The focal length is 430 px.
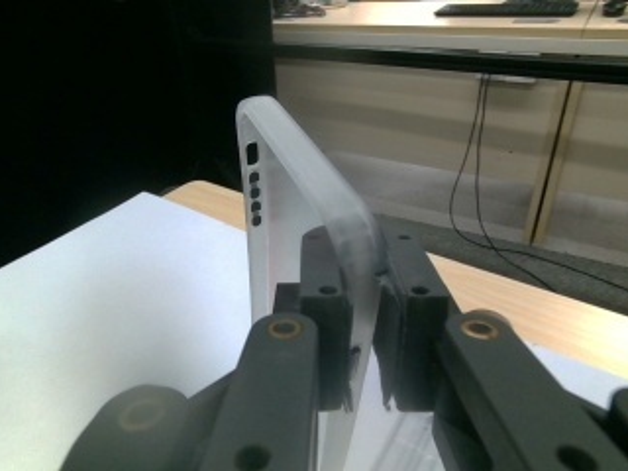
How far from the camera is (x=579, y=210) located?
1512 millimetres

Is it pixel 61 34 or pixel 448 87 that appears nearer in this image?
pixel 61 34

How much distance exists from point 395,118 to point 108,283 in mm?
1263

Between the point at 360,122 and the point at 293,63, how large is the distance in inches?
13.75

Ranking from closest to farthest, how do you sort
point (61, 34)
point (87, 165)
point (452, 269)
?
point (452, 269)
point (61, 34)
point (87, 165)

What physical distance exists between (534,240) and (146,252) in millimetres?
1411

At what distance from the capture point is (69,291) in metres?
0.503

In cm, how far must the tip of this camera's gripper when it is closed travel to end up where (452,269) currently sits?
42.4

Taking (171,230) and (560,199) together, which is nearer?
(171,230)

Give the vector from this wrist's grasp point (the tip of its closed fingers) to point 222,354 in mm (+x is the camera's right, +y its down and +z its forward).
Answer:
(-96, 106, 292)

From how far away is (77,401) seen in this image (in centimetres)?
37.7

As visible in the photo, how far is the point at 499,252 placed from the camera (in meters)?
1.568

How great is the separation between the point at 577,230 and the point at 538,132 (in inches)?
17.48

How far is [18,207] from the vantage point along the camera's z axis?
992 mm

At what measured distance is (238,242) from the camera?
1.798 ft

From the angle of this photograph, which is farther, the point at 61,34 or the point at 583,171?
the point at 583,171

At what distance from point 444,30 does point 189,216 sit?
1.022 metres

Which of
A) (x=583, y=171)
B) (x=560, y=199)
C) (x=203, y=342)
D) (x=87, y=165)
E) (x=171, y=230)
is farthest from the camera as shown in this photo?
(x=560, y=199)

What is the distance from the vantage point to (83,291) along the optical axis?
501 millimetres

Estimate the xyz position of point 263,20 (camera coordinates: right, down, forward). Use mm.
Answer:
(-146, -629, 1242)

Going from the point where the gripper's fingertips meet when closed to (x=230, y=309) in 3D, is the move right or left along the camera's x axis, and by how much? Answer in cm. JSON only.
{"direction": "left", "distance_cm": 9.8}

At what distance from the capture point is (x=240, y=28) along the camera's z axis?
1236 millimetres

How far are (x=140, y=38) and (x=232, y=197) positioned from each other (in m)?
0.699

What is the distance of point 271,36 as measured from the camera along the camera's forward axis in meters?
1.264

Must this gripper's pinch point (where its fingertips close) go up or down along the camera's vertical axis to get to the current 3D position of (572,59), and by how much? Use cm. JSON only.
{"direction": "up", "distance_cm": 37.4}

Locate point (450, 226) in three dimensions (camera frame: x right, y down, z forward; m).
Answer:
(0.545, -0.035, 1.700)

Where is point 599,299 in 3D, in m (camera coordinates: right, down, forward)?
(0.907, 0.203, 1.339)
